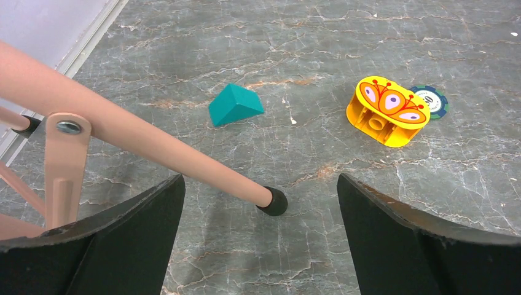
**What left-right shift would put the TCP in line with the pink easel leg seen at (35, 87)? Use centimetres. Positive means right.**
-5.9

